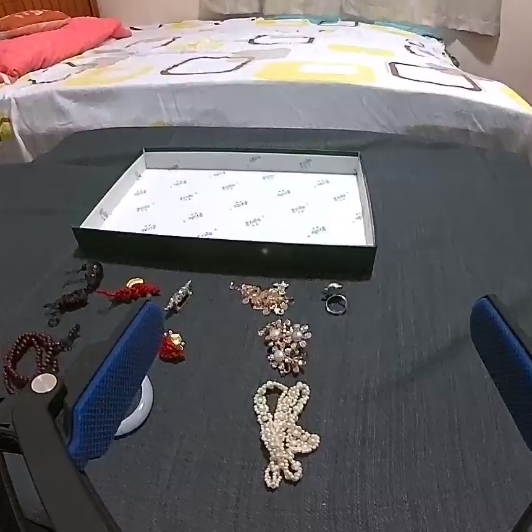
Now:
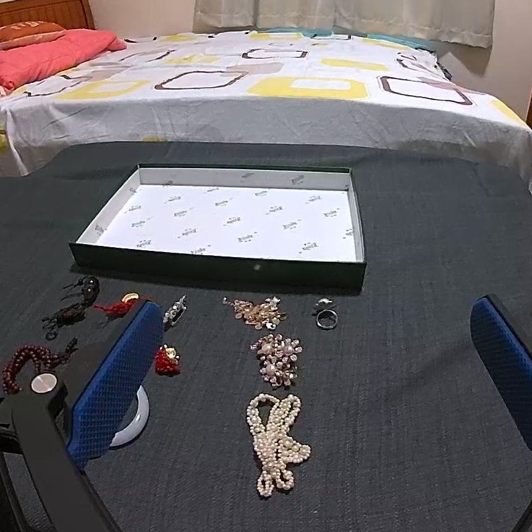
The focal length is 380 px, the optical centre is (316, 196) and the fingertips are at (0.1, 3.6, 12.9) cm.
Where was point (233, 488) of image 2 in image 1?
[239, 479]
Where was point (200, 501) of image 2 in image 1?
[204, 492]
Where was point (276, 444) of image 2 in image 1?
[284, 433]
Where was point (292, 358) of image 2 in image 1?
[301, 344]
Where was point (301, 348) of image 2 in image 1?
[310, 334]
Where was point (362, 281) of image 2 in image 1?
[372, 265]
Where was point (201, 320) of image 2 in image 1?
[206, 306]
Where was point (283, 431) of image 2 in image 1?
[292, 420]
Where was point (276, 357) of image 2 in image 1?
[284, 343]
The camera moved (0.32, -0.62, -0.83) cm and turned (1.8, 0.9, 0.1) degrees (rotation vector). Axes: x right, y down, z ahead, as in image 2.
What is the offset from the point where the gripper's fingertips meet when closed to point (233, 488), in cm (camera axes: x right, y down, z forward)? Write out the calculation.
Same point in image 1: (239, 479)
Lens distortion: too large to triangulate
Depth by eye ~ 19.5 cm
Right of the camera ~ -5.6 cm
Down from the camera ~ 19.6 cm
From the fingertips = (right, down, depth) - fingertips = (-5.6, 19.6, 19.5) - (0.1, 3.6, 12.9) = (-5.7, 16.0, 6.6) cm
If I closed now, would that point be between the fingertips? no
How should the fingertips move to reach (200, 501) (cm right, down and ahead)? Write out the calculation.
Same point in image 1: (204, 492)
Lens distortion: too large to triangulate
Depth by eye ~ 18.2 cm
Right of the camera ~ -7.7 cm
Down from the camera ~ 20.2 cm
From the fingertips = (right, down, depth) - fingertips = (-7.7, 20.2, 18.2) - (0.1, 3.6, 12.9) = (-7.8, 16.6, 5.3) cm
If I closed now, would that point be between the fingertips? no
